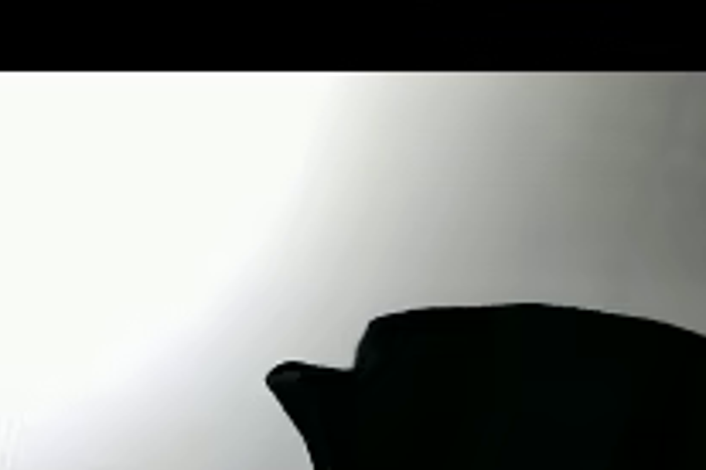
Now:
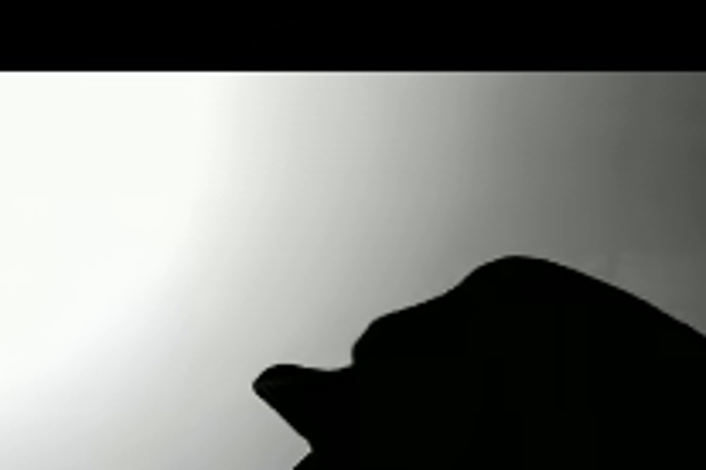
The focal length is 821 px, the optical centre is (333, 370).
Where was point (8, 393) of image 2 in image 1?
[107, 457]
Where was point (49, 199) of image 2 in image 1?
[205, 194]
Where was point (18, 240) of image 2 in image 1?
[155, 248]
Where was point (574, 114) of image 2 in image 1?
out of view
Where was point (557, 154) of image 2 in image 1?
out of view
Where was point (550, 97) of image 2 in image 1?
out of view
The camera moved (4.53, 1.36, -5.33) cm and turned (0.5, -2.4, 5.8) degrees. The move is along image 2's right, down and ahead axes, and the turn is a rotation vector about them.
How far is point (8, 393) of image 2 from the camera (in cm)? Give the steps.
In image 1: (107, 457)
Lens distortion: small
Corrected for the turn = (107, 457) rotated by (-0.5, 2.4, -5.8) degrees = (153, 484)
Parallax in x = 153 - 8 = 145 px
Pixels from centre = 153 - 333 = -180 px
Depth = (focal length · move right - pixels from centre · move ahead) / parallax = (821 · 4.53 - (-180) · (-5.33)) / 145 = (3719.13 - 959.4) / 145 = 2759.73 / 145 = 19.0 cm
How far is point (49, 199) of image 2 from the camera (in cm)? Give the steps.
In image 1: (205, 194)
Lens distortion: small
Corrected for the turn = (205, 194) rotated by (-0.5, 2.4, -5.8) degrees = (224, 214)
Parallax in x = 224 - 49 = 175 px
Pixels from centre = 224 - 333 = -109 px
Depth = (focal length · move right - pixels from centre · move ahead) / parallax = (821 · 4.53 - (-109) · (-5.33)) / 175 = (3719.13 - 580.97) / 175 = 3138.16 / 175 = 17.9 cm
